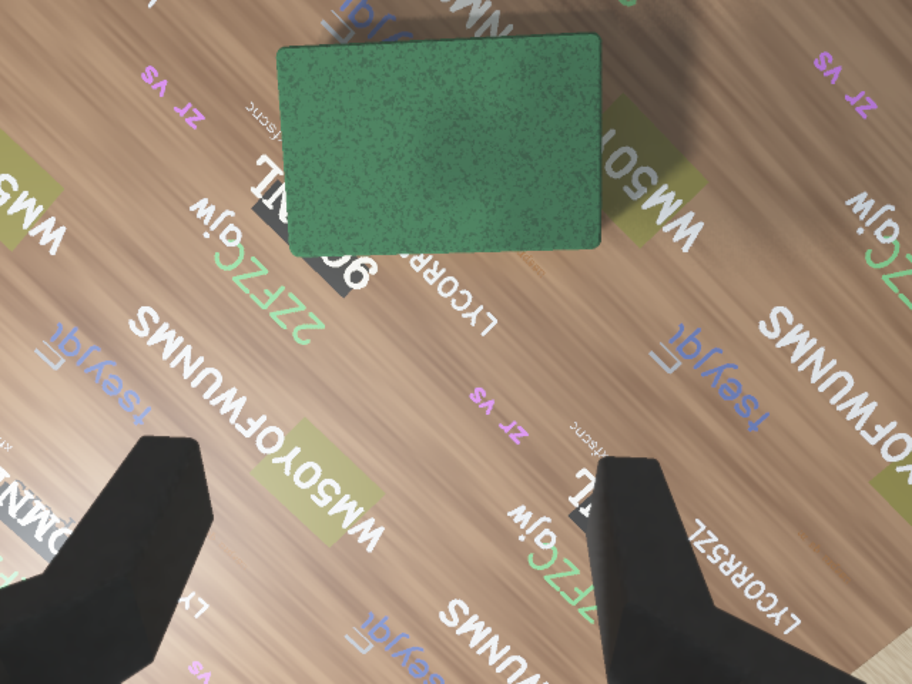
### Find: distance between gripper tips and the sponge. Answer in cm.
14.9 centimeters

### Which is closer, the spot at (x=379, y=386) or the spot at (x=824, y=478), to the gripper fingertips?
The spot at (x=379, y=386)

### How far is the spot at (x=240, y=624) in front of your fingers, counting only the gripper's forward direction? Answer in cm.
11.2 centimeters

### Left or right of the claw is the spot at (x=240, y=624)?
Left

